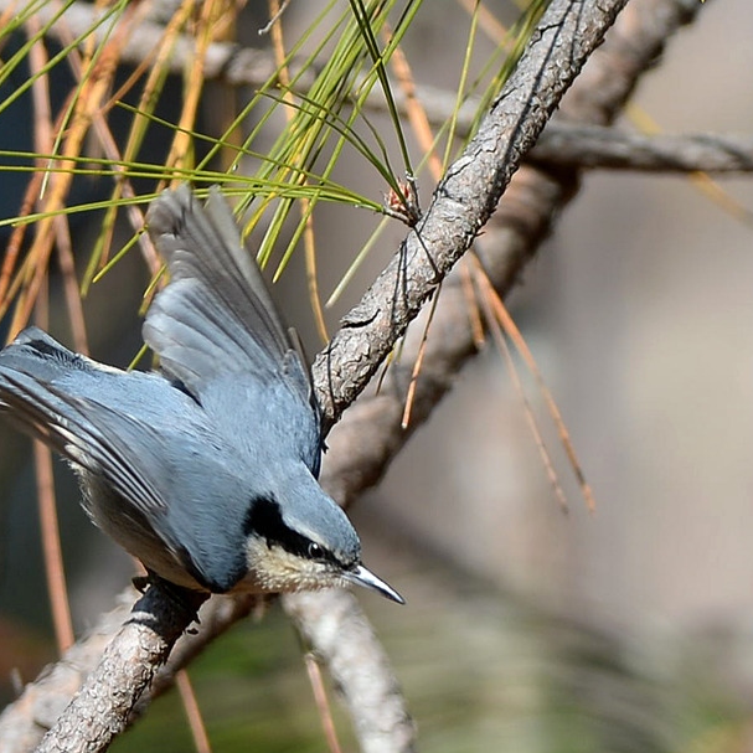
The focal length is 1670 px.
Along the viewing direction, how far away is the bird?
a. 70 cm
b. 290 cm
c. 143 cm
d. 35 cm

d

